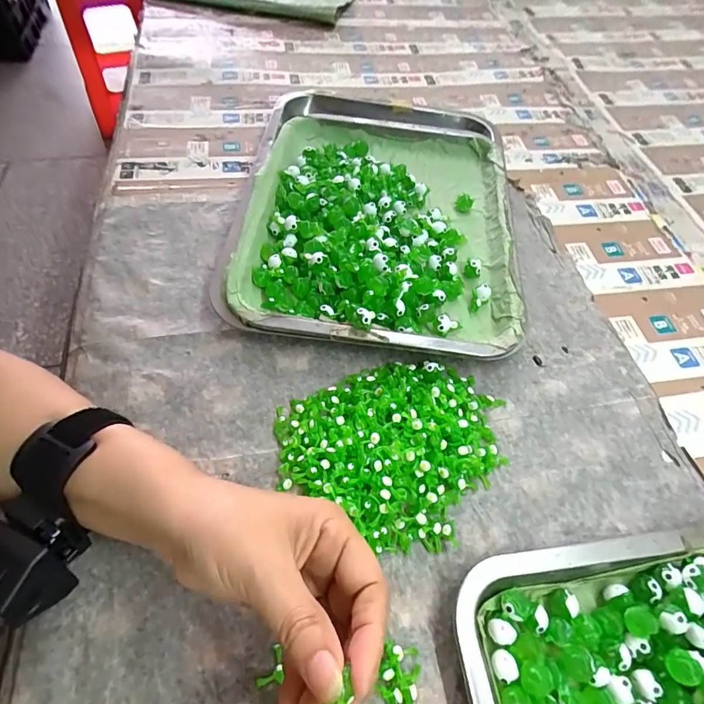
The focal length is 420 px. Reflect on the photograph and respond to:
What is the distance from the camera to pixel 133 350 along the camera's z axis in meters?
0.327

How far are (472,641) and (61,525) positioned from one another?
0.753ft

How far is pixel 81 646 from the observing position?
0.753 ft

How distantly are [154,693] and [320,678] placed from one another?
0.423 feet

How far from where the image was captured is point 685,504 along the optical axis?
29.8cm

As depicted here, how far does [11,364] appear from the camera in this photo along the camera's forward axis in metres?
0.266

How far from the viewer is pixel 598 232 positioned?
45.1 cm

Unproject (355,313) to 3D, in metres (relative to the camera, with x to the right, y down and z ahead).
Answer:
(0.002, -0.029, 0.321)

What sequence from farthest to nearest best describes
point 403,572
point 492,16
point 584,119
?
point 492,16 > point 584,119 > point 403,572

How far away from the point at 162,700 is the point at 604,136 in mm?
711

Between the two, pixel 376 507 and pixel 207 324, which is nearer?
pixel 376 507

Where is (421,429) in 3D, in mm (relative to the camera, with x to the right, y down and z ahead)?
(48, 52, 287)

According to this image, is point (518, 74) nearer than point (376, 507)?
No

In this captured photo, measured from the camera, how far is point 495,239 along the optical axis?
406 mm

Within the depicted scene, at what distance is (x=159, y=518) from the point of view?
0.199 metres

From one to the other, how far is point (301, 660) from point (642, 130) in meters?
0.710

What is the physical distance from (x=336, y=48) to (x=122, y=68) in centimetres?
149.1

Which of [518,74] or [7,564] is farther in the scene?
[518,74]

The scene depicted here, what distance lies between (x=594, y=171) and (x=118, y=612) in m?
0.618

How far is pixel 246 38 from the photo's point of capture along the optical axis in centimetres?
66.1

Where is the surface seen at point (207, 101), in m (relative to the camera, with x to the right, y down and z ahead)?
(-0.179, -0.311, 0.524)

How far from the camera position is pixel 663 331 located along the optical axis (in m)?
0.382

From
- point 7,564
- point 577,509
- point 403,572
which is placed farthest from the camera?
point 577,509
